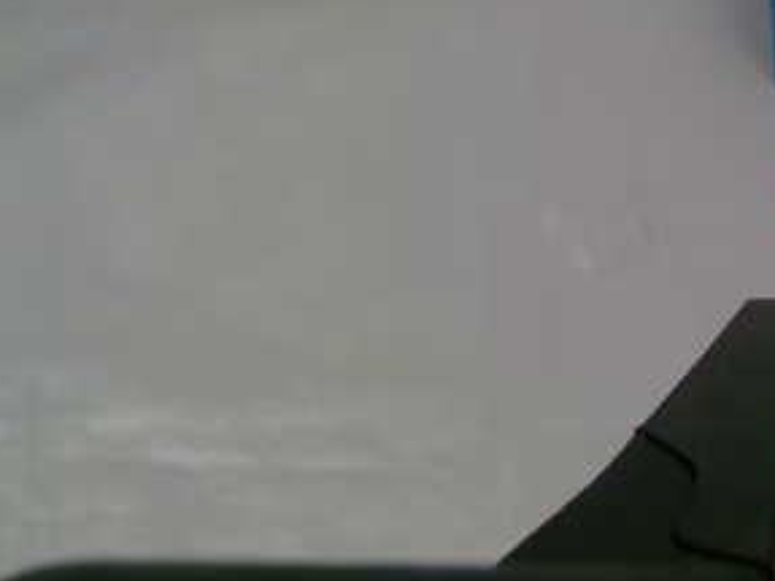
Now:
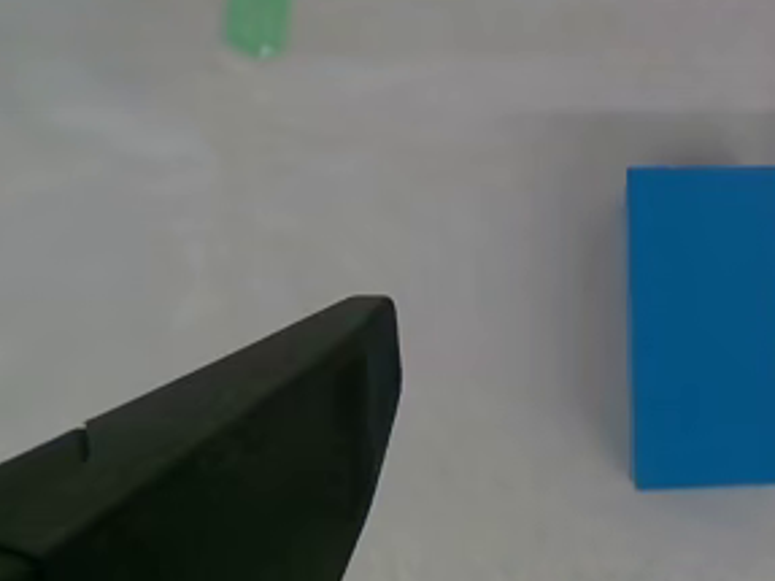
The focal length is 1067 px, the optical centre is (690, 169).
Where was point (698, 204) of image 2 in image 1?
out of view
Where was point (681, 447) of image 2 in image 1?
out of view
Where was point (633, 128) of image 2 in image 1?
out of view
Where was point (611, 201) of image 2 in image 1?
out of view
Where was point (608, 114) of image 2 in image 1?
out of view
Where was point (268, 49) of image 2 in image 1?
out of view
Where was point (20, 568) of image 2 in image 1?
on the gripper
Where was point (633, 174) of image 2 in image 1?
out of view
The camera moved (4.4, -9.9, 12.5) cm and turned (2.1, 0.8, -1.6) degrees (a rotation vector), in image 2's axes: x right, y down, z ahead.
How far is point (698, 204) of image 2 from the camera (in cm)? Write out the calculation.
Same point in image 1: out of view, so can't triangulate
Depth by eye ~ 26.9 cm
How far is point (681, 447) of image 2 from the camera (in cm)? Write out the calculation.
Same point in image 1: out of view, so can't triangulate
Depth by eye ~ 25.5 cm
